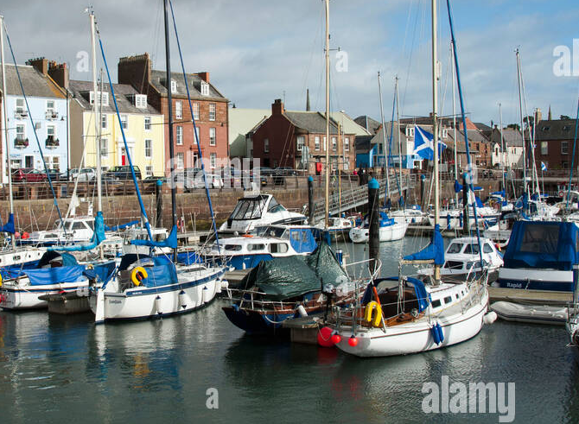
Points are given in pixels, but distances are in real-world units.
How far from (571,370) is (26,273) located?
20042mm

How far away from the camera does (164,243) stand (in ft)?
111

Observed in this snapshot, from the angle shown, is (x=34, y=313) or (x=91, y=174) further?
(x=91, y=174)

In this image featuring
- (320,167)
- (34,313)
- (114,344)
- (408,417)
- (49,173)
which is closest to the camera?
(408,417)

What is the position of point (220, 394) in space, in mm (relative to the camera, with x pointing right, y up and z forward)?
(-1780, -4695, 20283)

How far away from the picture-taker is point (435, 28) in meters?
30.3

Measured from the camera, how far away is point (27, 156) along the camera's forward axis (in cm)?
6731

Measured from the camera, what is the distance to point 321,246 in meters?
29.6

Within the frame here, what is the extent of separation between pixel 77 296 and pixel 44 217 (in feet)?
75.5

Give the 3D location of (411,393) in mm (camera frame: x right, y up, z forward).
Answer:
(3060, -4591, 20392)

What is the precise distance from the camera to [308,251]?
3945 cm

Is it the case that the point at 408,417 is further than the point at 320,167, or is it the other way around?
the point at 320,167

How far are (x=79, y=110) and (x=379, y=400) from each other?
55.6 m

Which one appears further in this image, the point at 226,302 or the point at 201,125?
the point at 201,125

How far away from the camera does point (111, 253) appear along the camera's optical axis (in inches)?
1448

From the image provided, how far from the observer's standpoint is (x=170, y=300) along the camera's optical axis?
1153 inches

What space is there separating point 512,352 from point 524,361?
3.29 feet

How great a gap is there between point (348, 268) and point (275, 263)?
46.7 ft

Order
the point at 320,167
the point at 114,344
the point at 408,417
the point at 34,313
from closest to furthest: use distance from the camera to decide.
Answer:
the point at 408,417
the point at 114,344
the point at 34,313
the point at 320,167

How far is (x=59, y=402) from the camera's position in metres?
19.2

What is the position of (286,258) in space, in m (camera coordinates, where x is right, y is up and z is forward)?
(-0.13, -1.65, 28.07)

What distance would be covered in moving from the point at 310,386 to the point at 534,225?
13890 mm

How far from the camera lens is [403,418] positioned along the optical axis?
1852 centimetres
